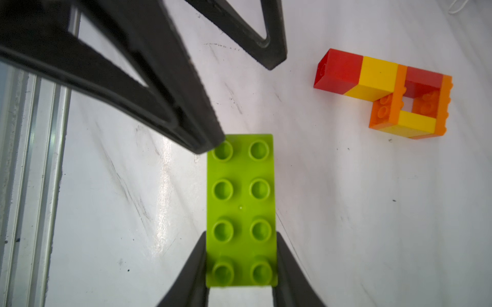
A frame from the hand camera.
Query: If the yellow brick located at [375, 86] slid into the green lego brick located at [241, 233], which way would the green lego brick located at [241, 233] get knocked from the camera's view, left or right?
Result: left
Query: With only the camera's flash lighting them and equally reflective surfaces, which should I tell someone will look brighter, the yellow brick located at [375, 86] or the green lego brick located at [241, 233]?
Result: the green lego brick
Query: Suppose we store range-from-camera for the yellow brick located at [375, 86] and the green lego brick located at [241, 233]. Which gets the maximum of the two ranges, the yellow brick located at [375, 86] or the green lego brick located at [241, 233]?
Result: the yellow brick
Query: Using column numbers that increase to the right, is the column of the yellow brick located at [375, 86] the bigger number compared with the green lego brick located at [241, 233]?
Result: yes
